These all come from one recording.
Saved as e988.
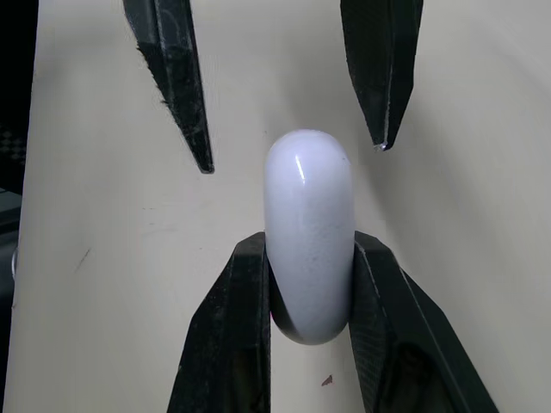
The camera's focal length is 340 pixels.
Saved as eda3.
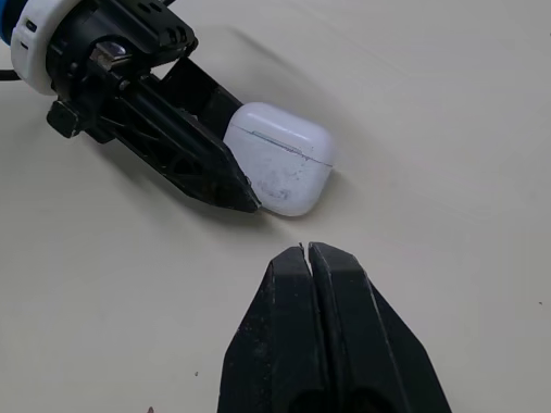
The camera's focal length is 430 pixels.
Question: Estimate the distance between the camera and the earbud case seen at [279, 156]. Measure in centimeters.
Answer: 19.2

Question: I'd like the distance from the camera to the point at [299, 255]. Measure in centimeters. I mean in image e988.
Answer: 7.0

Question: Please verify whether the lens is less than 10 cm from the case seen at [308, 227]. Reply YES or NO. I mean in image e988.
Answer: YES.

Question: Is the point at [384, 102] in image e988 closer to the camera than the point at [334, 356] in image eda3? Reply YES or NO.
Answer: NO.

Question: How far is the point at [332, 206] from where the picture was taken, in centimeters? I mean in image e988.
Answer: 7.0

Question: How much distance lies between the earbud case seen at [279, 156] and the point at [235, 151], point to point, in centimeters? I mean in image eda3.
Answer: 2.1

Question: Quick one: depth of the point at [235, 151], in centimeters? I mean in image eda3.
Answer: 19.5

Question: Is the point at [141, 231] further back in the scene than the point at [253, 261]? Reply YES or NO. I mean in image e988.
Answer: YES.

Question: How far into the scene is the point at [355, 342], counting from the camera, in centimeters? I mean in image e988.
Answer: 7.5

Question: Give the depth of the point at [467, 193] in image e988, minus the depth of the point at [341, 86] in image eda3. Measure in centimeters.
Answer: -5.9

